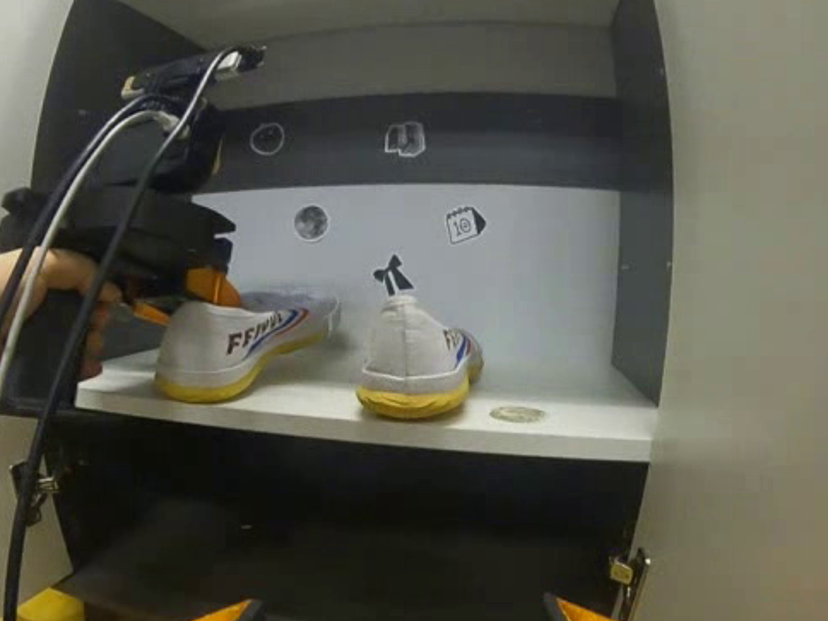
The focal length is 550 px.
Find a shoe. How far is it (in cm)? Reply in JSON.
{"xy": [414, 380], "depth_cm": 32.3}
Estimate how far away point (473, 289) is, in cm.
56.9
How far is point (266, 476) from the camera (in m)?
0.613
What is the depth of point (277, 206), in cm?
58.4
